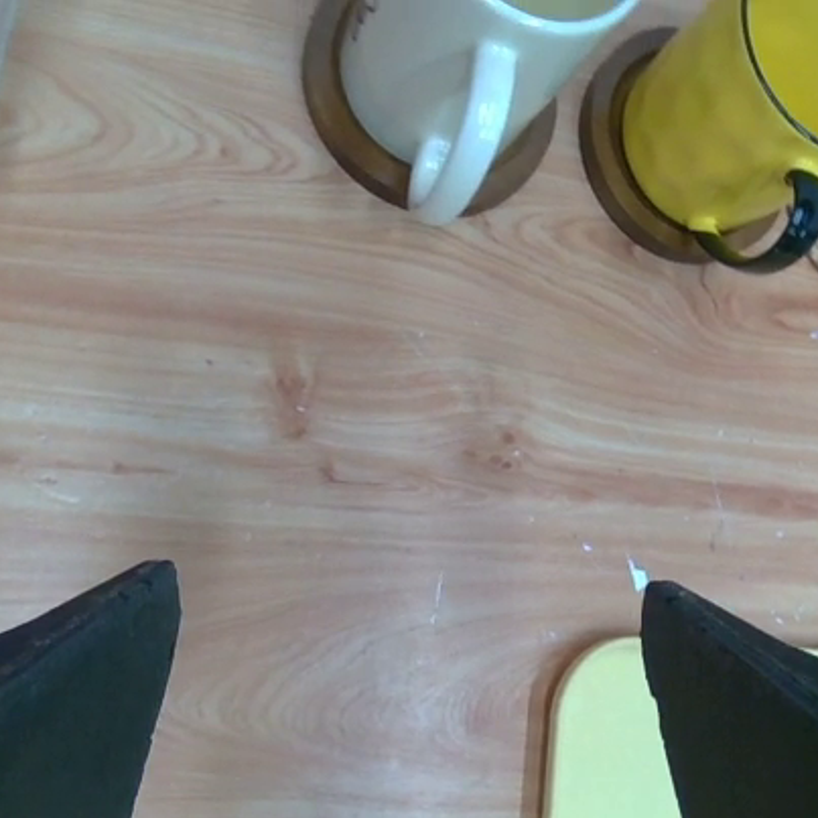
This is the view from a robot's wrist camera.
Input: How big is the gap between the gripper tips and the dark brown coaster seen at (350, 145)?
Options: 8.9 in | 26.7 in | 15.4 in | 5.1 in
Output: 8.9 in
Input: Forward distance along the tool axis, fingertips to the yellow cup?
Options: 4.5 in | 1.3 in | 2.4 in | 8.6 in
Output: 8.6 in
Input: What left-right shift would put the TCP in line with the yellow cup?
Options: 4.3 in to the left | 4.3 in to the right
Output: 4.3 in to the right
